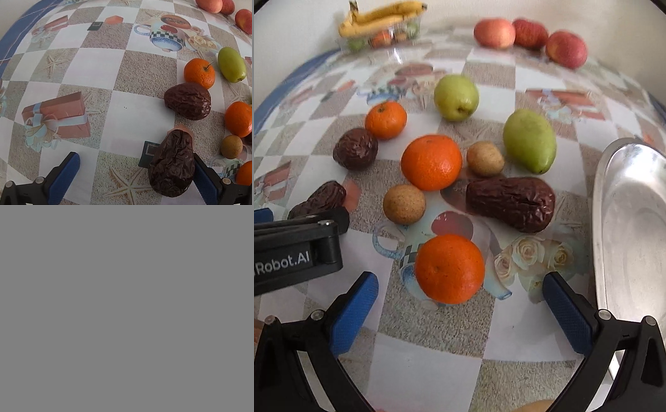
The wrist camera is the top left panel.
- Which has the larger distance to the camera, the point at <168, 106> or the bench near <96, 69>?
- The bench near <96, 69> is the more distant one.
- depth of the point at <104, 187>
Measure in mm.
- Close to 97 millimetres.
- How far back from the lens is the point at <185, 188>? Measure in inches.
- 2.8 inches.
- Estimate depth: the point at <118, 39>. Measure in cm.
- 16.4 centimetres.
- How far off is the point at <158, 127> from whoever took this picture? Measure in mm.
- I'd estimate 117 millimetres.
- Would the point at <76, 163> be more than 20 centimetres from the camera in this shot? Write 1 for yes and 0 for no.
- 0
